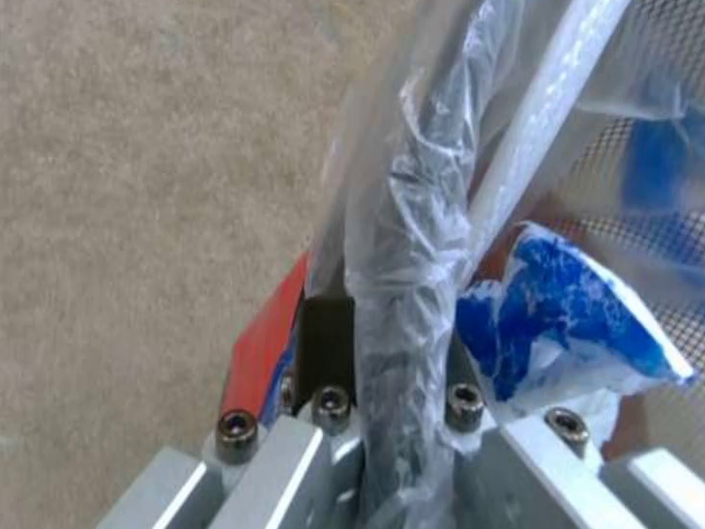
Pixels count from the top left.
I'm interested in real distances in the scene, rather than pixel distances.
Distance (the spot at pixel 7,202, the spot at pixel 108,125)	0.12 metres
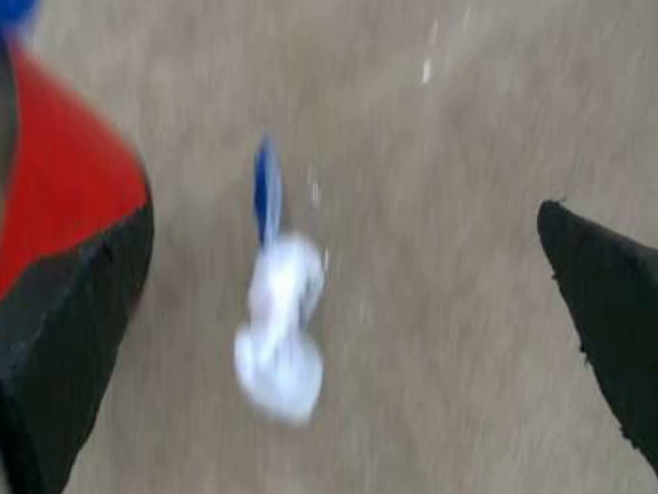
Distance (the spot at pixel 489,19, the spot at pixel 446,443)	0.31 metres
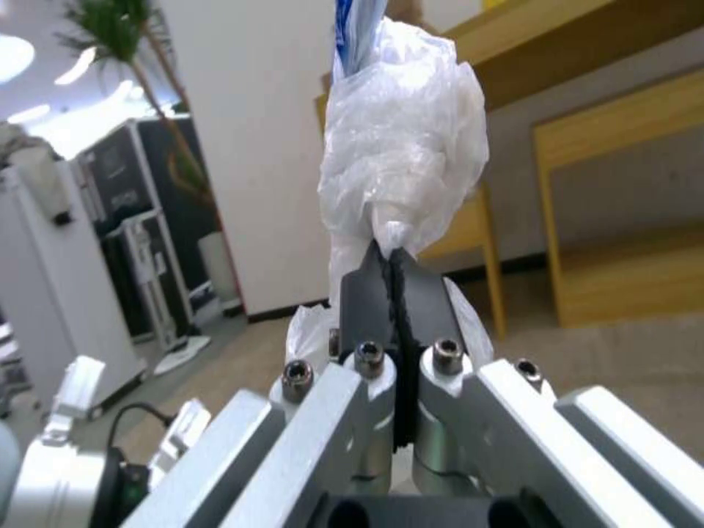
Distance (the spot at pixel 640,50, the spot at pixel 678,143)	0.29 metres
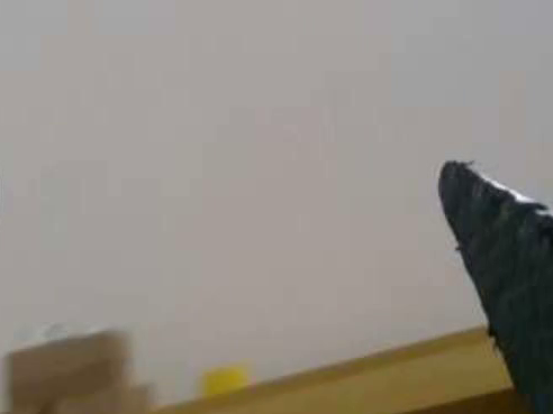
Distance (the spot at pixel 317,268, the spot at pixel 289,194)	0.20 metres
